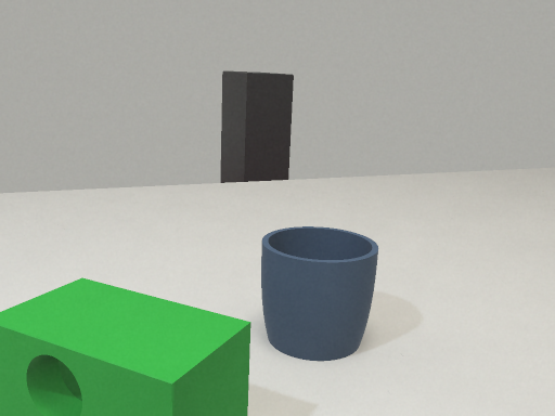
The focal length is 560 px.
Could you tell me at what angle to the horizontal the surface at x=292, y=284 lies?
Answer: 89 deg
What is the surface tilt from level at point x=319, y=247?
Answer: 89 deg
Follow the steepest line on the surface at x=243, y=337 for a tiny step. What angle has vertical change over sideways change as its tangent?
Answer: 89 deg
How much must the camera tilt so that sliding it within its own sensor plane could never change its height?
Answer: 76 deg
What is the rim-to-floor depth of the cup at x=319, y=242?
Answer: 6.1 centimetres
